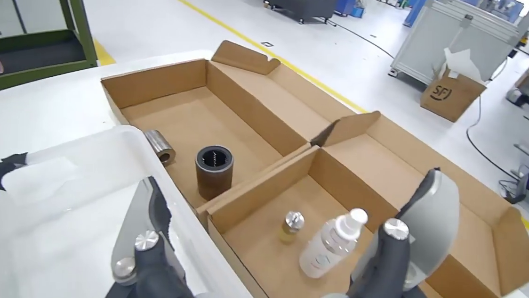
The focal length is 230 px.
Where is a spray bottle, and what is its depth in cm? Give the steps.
Pixel: (332, 242)
Endpoints: (320, 228), (347, 255)
Span in the image = sqrt((347 - 320)**2 + (255 - 228)**2) = 38 px
Real span ~ 3.9 cm
Depth = focal length * real span / span in the image = 230 * 3.9 / 38 = 23.6 cm
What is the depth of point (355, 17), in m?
4.17
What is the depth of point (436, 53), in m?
2.05
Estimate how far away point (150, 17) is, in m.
2.13
